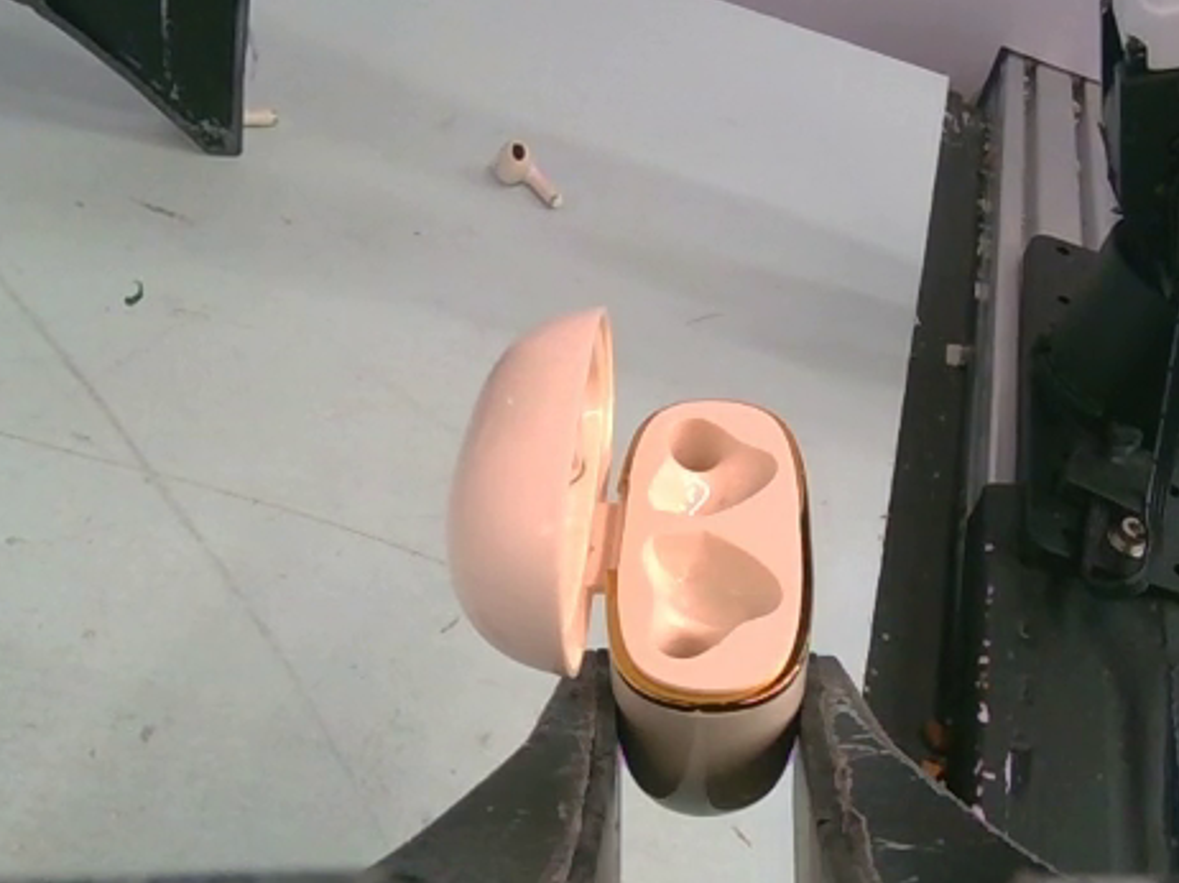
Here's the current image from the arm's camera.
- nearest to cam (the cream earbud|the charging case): the charging case
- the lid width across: 0.6 inches
